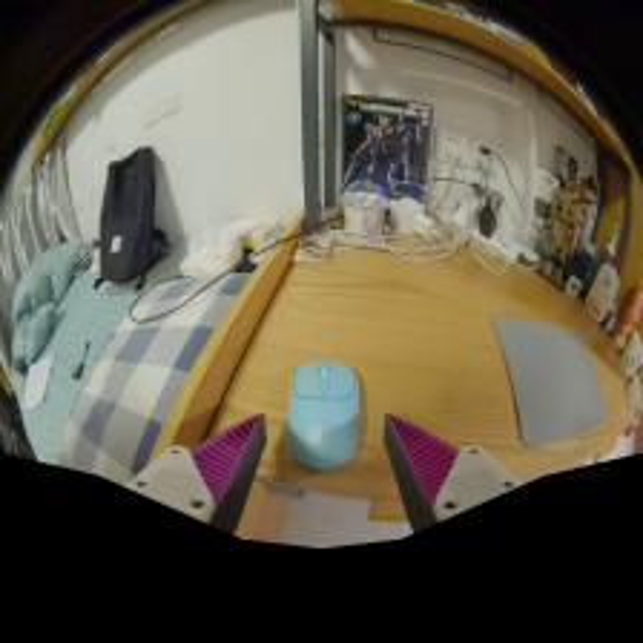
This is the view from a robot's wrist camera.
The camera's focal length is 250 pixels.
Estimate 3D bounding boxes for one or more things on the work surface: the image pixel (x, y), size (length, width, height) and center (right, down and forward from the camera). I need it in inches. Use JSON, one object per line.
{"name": "light blue computer mouse", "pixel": [325, 417], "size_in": [4.1, 2.5, 1.3], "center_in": [0.1, 3.3, 8.6]}

